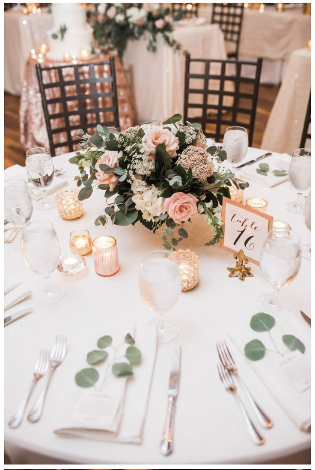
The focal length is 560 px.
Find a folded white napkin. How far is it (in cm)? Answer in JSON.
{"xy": [114, 393], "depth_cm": 94.8}
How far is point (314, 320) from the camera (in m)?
1.08
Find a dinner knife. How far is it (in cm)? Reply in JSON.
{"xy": [170, 405], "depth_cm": 93.3}
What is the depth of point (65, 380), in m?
0.98
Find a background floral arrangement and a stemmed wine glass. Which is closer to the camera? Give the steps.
Background floral arrangement: at (156, 176), depth ~ 124.5 cm
Stemmed wine glass: at (161, 290), depth ~ 98.3 cm
Comparison: 98.3 < 124.5
Closer: stemmed wine glass
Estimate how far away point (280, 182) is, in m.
1.60
